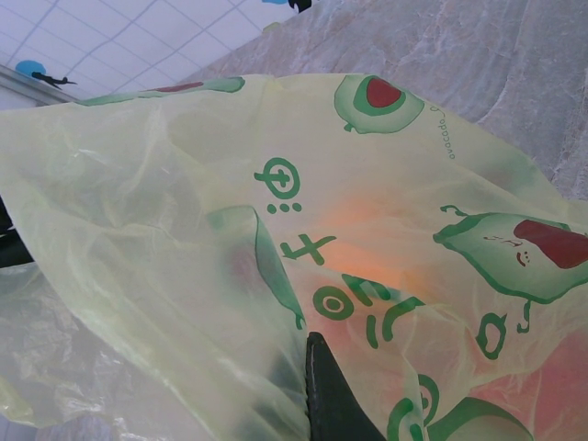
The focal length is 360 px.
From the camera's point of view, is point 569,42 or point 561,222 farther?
point 569,42

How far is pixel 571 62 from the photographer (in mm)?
231

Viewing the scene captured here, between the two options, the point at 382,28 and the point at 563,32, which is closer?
the point at 563,32

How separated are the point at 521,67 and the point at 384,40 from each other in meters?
0.132

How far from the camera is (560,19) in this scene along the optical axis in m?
0.242

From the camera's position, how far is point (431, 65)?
29.8 cm

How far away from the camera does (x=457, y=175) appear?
0.816 ft

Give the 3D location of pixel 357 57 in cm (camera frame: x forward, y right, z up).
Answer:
(35.5, 6.0, 16.2)

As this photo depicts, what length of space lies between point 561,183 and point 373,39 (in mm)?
219

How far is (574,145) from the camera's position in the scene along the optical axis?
218mm

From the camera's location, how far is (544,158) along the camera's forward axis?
0.745 ft

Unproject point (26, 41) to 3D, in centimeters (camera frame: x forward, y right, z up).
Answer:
(58.9, -44.9, 29.7)

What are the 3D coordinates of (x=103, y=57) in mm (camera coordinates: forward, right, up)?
(603, -329, 278)

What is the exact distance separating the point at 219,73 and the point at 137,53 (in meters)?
0.168

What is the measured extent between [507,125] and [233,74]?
371mm

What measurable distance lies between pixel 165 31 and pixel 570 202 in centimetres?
54.8

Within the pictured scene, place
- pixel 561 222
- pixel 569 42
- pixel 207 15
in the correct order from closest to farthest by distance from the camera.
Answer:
pixel 561 222, pixel 569 42, pixel 207 15

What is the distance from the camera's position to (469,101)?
0.883 feet

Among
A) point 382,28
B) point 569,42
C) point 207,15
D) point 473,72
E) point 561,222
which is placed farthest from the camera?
point 207,15

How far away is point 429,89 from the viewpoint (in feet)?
0.964

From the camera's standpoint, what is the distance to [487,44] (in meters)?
0.271

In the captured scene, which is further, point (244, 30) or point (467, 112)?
point (244, 30)

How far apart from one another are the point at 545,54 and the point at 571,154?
7.6 cm
